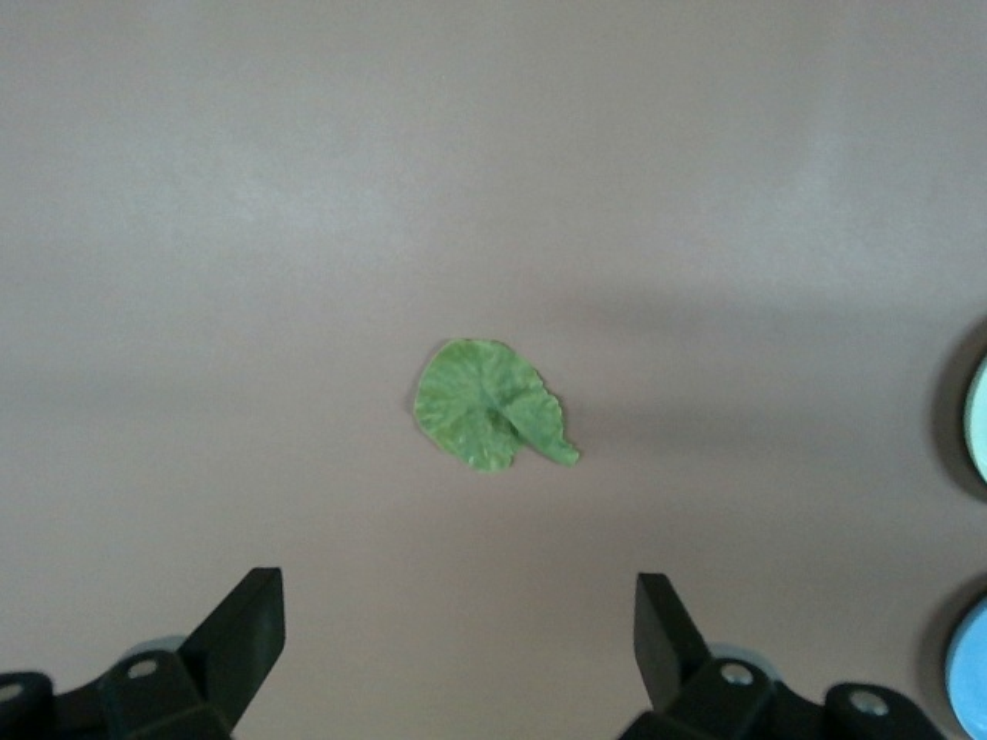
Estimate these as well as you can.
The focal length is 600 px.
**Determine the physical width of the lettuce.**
12.1 cm

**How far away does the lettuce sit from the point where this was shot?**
50.8 cm

